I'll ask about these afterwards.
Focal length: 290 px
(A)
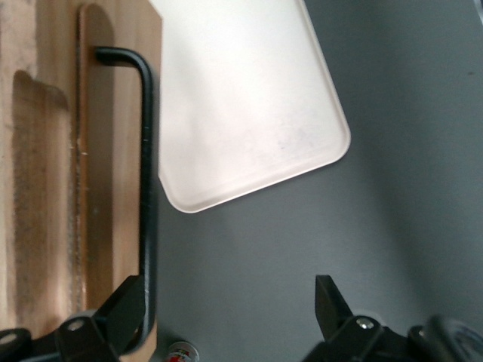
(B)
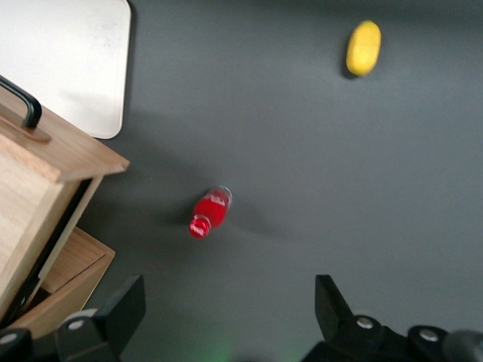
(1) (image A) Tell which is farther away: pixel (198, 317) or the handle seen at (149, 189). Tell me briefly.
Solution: It would be pixel (198, 317).
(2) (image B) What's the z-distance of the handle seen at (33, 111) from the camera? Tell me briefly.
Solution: Estimated at 31.4cm.
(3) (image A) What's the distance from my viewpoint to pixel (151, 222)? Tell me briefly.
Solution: Roughly 16.2cm.
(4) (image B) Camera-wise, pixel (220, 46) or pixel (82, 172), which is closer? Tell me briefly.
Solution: Should be pixel (82, 172).
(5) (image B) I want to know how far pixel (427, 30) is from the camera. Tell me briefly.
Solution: The depth is 52.8cm.
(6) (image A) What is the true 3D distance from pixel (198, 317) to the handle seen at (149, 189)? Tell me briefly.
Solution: Around 36.3cm.
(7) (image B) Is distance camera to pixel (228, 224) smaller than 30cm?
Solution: nope
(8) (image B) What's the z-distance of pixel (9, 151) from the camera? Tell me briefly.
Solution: Pixel (9, 151) sits about 28.1cm away.
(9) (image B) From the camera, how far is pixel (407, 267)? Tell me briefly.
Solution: The depth is 61.0cm.
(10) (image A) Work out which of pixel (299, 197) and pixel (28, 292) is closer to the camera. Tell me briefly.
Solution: pixel (28, 292)
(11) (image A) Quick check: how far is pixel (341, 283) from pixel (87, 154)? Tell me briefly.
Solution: My estimate is 39.9cm.
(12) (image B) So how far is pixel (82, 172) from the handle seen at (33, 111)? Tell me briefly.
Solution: ~8.5cm
